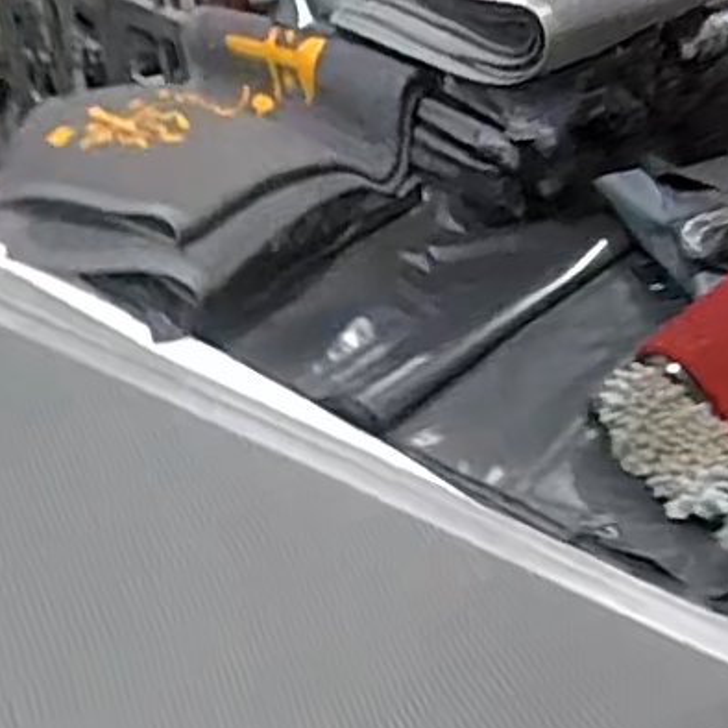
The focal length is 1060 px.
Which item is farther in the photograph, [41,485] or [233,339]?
[233,339]

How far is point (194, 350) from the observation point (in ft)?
3.738

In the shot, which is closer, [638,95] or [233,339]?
[233,339]

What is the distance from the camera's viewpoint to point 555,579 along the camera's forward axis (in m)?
0.818

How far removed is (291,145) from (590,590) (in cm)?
81.8

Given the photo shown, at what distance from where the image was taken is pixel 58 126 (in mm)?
1302

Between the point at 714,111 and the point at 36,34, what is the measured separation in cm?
165.7

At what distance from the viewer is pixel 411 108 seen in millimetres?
1395

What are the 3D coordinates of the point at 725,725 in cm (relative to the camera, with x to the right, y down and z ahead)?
(25.8, 25.7, 72.3)

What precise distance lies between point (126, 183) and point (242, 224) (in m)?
0.182

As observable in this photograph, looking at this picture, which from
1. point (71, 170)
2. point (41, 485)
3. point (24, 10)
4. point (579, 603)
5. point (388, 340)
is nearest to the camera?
point (579, 603)

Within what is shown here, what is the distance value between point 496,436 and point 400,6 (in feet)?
2.040

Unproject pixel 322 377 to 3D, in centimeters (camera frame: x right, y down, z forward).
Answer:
(-4.3, 1.6, 111.5)

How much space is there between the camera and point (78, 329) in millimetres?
1106

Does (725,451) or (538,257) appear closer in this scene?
(725,451)

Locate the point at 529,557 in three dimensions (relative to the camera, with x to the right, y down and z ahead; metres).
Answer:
(0.134, 0.156, 0.842)

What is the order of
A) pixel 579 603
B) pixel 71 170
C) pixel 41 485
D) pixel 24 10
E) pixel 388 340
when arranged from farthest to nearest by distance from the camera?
pixel 24 10 → pixel 71 170 → pixel 388 340 → pixel 41 485 → pixel 579 603

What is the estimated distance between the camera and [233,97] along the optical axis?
1.591 metres

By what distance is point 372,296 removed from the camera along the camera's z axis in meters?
1.247

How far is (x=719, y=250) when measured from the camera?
1.231m

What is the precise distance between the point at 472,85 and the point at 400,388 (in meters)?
0.441

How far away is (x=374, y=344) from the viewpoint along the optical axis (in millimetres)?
1162

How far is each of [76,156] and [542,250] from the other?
1.845ft
